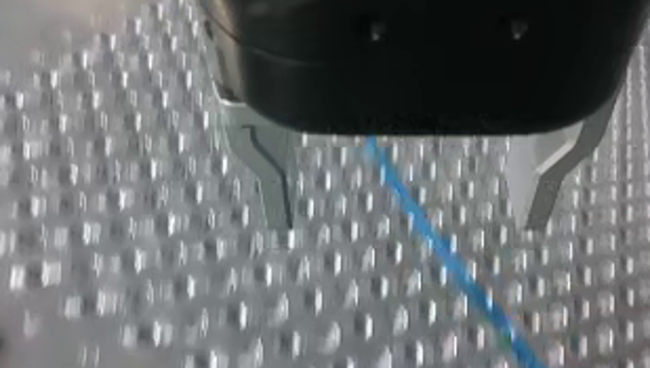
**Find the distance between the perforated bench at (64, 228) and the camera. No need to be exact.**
9 inches

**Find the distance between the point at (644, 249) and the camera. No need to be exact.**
12 inches

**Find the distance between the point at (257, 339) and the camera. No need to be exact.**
8 inches

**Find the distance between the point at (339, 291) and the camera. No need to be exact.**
9 inches

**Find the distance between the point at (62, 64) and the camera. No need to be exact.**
11 inches

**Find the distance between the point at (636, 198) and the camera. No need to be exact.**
13 inches

